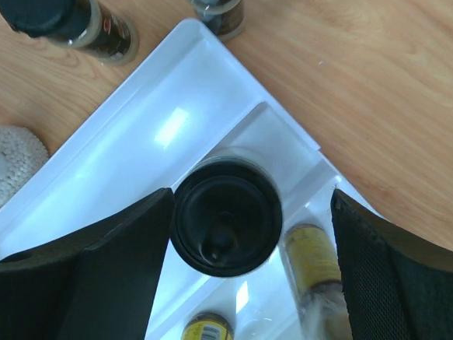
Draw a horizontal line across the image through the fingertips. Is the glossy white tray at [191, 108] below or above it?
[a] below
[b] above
[b]
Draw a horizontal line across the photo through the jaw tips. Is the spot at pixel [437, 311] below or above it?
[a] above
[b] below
[b]
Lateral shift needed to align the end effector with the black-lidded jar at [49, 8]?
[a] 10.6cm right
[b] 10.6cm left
[b]
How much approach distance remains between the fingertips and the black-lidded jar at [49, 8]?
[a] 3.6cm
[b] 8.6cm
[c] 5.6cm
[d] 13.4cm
[b]
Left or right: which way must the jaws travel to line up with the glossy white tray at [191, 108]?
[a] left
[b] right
[a]
